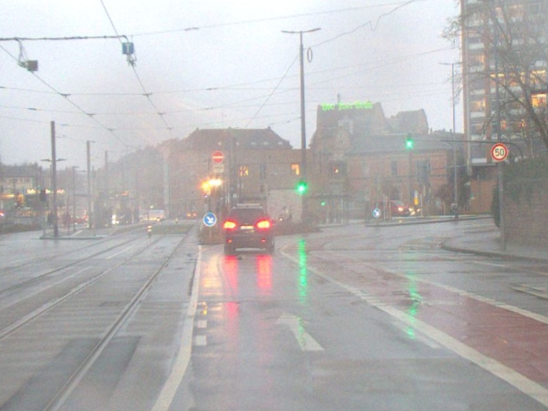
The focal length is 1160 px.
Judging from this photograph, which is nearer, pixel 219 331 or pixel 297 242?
pixel 297 242

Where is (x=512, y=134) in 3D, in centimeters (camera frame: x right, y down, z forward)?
(843, -239, 4062)

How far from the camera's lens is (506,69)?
40525 mm

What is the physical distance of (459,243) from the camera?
41.0 meters

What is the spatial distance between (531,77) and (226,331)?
21292mm

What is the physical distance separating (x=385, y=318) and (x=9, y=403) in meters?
7.30

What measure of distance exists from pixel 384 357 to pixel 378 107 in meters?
29.9

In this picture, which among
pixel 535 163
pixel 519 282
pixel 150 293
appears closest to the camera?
pixel 519 282

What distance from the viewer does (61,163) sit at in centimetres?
3168

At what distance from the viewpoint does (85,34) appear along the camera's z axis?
1244 inches

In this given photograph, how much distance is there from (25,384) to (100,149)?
21656 mm

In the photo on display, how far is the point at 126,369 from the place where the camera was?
11.4 meters

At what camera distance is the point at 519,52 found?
40.4 m

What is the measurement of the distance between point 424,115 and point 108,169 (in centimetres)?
1374

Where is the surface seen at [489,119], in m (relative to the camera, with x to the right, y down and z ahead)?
(7.65, -2.91, 40.81)

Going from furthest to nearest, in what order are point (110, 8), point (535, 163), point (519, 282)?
point (535, 163), point (519, 282), point (110, 8)

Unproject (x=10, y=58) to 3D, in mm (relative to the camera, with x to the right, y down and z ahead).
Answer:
(-7023, -3740, 31264)

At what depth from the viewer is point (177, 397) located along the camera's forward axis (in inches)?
378

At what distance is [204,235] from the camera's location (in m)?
55.3

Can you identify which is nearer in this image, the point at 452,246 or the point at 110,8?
the point at 110,8

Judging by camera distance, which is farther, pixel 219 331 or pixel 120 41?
pixel 219 331

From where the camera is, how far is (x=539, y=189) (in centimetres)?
4423

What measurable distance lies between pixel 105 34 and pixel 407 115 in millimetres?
13358
